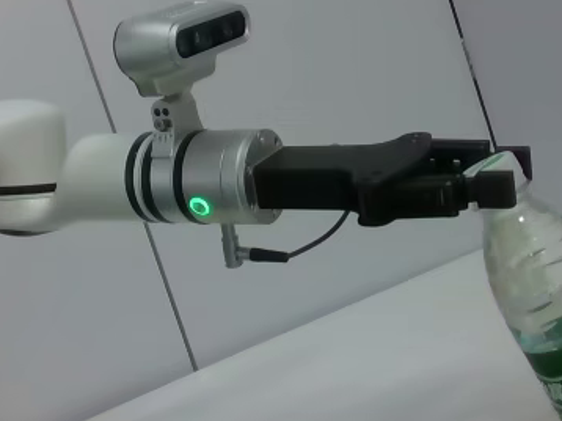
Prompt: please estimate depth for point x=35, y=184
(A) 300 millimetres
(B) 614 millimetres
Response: (B)

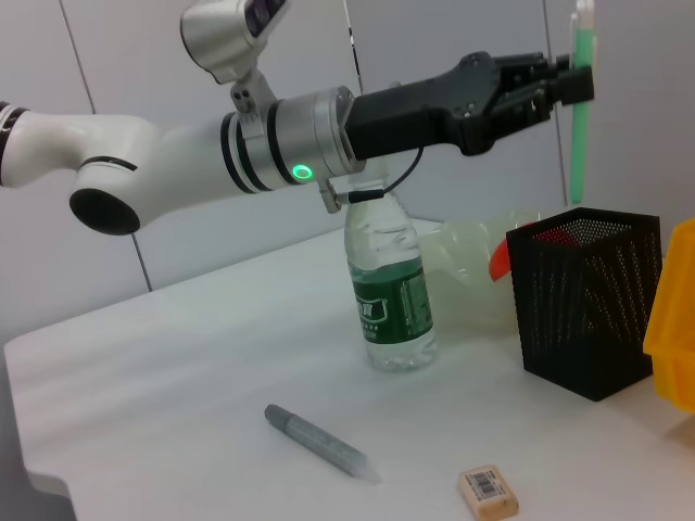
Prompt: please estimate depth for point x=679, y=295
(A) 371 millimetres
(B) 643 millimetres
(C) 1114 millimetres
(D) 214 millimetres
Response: (A)

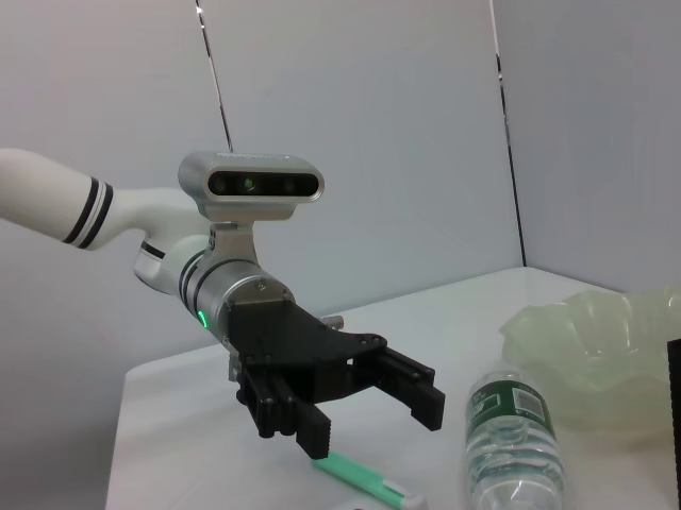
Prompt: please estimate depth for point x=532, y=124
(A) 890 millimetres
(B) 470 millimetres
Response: (A)

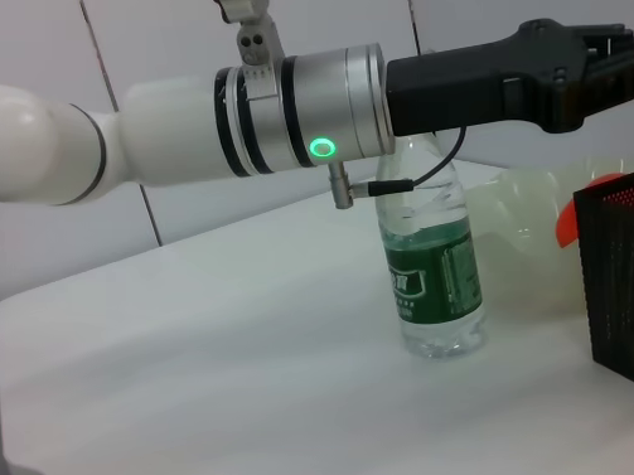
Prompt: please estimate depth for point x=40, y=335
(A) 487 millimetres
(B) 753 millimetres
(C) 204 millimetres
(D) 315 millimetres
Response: (B)

